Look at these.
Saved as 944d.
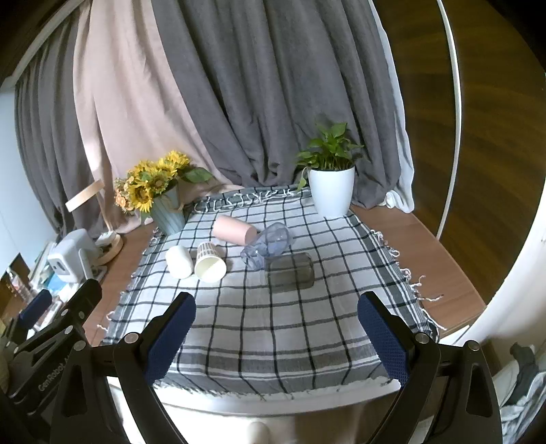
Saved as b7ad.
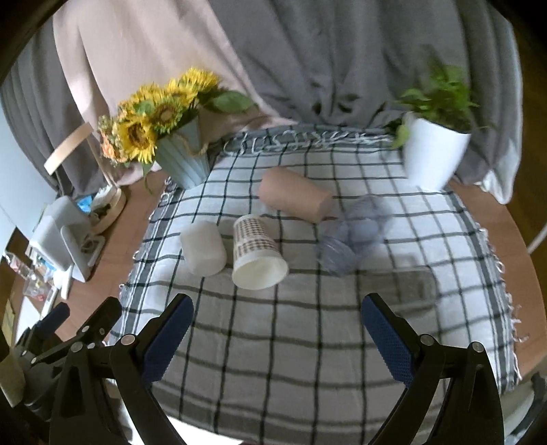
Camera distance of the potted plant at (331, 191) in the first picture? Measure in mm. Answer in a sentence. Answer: The depth of the potted plant at (331, 191) in the first picture is 554 mm.
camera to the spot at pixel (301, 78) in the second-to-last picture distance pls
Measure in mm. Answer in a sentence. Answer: The spot at pixel (301, 78) in the second-to-last picture has a depth from the camera of 510 mm.
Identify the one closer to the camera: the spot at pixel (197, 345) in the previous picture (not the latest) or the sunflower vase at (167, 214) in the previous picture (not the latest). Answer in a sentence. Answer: When the spot at pixel (197, 345) in the previous picture (not the latest) and the sunflower vase at (167, 214) in the previous picture (not the latest) are compared by distance to the camera, the closer is the spot at pixel (197, 345) in the previous picture (not the latest).
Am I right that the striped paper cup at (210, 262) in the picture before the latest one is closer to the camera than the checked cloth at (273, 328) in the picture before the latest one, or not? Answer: no
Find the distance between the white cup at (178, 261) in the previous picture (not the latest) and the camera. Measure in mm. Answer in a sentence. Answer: The camera's distance to the white cup at (178, 261) in the previous picture (not the latest) comes out to 463 mm.
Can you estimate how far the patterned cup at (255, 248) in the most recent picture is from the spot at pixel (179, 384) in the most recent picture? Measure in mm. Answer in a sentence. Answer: Taking depth into account, the spot at pixel (179, 384) in the most recent picture and the patterned cup at (255, 248) in the most recent picture are 224 mm apart.
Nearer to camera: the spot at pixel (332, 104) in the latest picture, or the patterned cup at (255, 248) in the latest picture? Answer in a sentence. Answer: Of the patterned cup at (255, 248) in the latest picture and the spot at pixel (332, 104) in the latest picture, the one nearer the lens is the patterned cup at (255, 248) in the latest picture.
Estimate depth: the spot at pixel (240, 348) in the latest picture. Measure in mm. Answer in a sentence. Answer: The estimated depth of the spot at pixel (240, 348) in the latest picture from the camera is 243 mm.
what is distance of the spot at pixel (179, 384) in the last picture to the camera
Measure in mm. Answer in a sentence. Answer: The spot at pixel (179, 384) in the last picture lies at roughly 215 mm from the camera.
